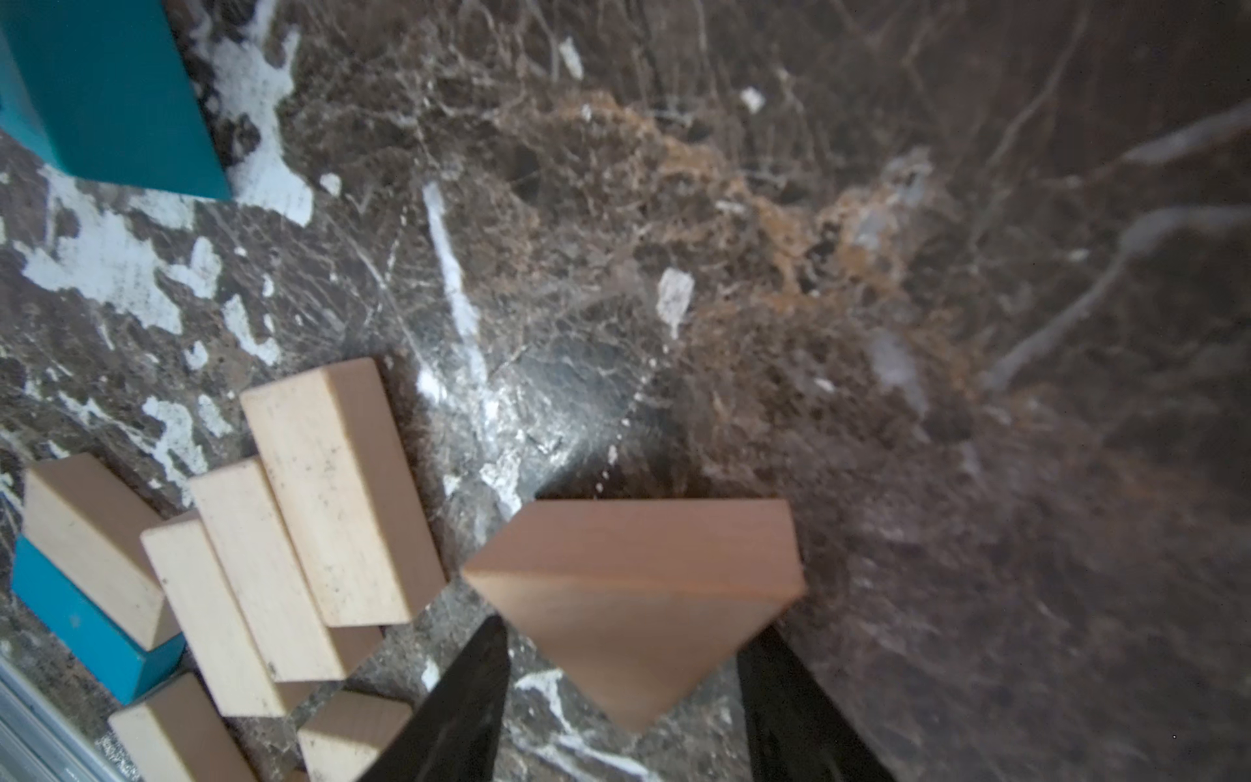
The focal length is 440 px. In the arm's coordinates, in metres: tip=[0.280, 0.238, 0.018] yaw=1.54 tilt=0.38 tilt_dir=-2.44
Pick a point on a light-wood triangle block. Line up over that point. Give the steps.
Light-wood triangle block: at (636, 588)
Going straight down, the gripper lands at: (623, 642)
Gap right in the picture ≈ 0.007 m
Gap up in the picture ≈ 0.026 m
Picture right, in the arm's axes = (cos(yaw), sin(yaw)) = (cos(1.54), sin(1.54)) = (0.031, 1.000)
Picture up, in the arm's axes = (-sin(yaw), cos(yaw)) = (-1.000, 0.031)
Move = gap right × picture right + gap up × picture up = 0.007 × (0.031, 1.000) + 0.026 × (-1.000, 0.031) = (-0.026, 0.008) m
New position = tip + move = (0.280, 0.238) + (-0.026, 0.008) = (0.254, 0.246) m
Length of the move = √((-0.026)² + 0.008²) = 0.027 m
Lined up to begin with (within 0.02 m)? 0.027 ≥ 0.02, so no
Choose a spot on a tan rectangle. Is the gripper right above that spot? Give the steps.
Tan rectangle: at (241, 685)
Going straight down, the gripper lands at: (623, 642)
Gap right in the picture ≈ -0.116 m
Gap up in the picture ≈ -0.037 m
Picture right, in the arm's axes = (cos(yaw), sin(yaw)) = (cos(1.54), sin(1.54)) = (0.031, 1.000)
Picture up, in the arm's axes = (-sin(yaw), cos(yaw)) = (-1.000, 0.031)
Move = gap right × picture right + gap up × picture up = -0.116 × (0.031, 1.000) + (-0.037) × (-1.000, 0.031) = (0.033, -0.117) m
New position = tip + move = (0.280, 0.238) + (0.033, -0.117) = (0.313, 0.121) m
Length of the move = √(0.033² + (-0.117)²) = 0.122 m
Lined up (within 0.02 m)? 0.122 ≥ 0.02, so no
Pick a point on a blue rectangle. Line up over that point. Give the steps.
Blue rectangle: at (128, 669)
Going straight down, the gripper lands at: (623, 642)
Gap right in the picture ≈ -0.172 m
Gap up in the picture ≈ -0.046 m
Picture right, in the arm's axes = (cos(yaw), sin(yaw)) = (cos(1.54), sin(1.54)) = (0.031, 1.000)
Picture up, in the arm's axes = (-sin(yaw), cos(yaw)) = (-1.000, 0.031)
Move = gap right × picture right + gap up × picture up = -0.172 × (0.031, 1.000) + (-0.046) × (-1.000, 0.031) = (0.041, -0.173) m
New position = tip + move = (0.280, 0.238) + (0.041, -0.173) = (0.321, 0.065) m
Length of the move = √(0.041² + (-0.173)²) = 0.178 m
Lined up to begin with (within 0.02 m)? 0.178 ≥ 0.02, so no
